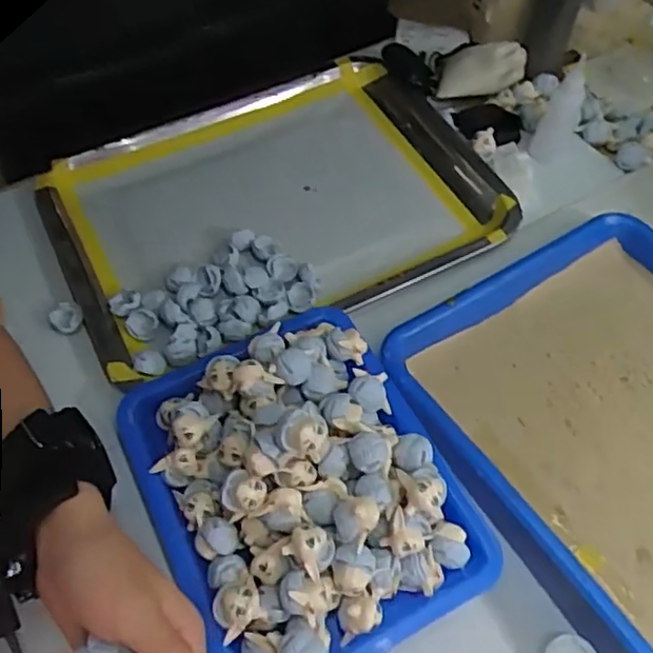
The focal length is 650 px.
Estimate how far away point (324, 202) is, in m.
0.529
